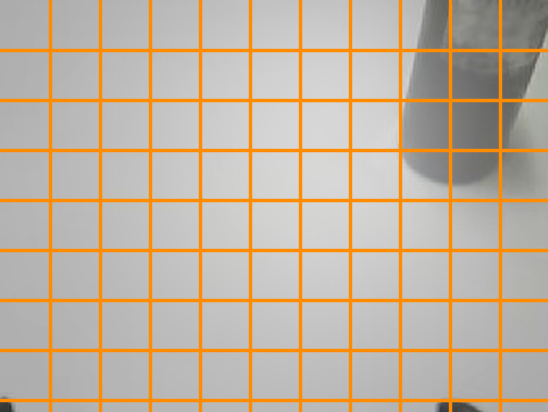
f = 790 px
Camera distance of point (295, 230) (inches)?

16.7

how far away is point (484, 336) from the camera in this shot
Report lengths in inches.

15.1

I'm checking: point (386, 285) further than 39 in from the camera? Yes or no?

no

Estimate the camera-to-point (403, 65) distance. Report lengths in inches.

20.4

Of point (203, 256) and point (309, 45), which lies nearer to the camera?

point (203, 256)

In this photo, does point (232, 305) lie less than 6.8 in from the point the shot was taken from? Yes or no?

no

